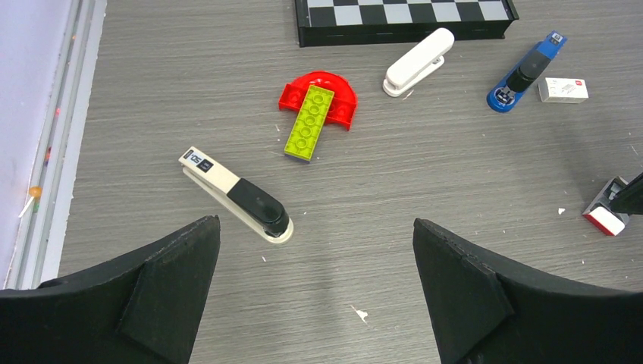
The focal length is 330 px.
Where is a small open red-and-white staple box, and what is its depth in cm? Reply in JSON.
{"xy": [606, 216], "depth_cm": 37.9}
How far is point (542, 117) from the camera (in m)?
0.444
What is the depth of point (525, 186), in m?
0.408
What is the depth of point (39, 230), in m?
0.389
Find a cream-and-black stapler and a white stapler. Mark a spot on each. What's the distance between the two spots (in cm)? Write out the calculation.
Cream-and-black stapler: pixel (236, 196), depth ≈ 33.1 cm
White stapler: pixel (419, 61), depth ≈ 41.3 cm
Gap in the image plane ≈ 26.9 cm
Depth gap = 41.3 − 33.1 = 8.2 cm
Total distance = √(gap in the image plane² + depth gap²) = √(26.9² + 8.2²) = 28.1 cm
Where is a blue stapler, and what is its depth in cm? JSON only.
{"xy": [526, 71], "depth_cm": 39.6}
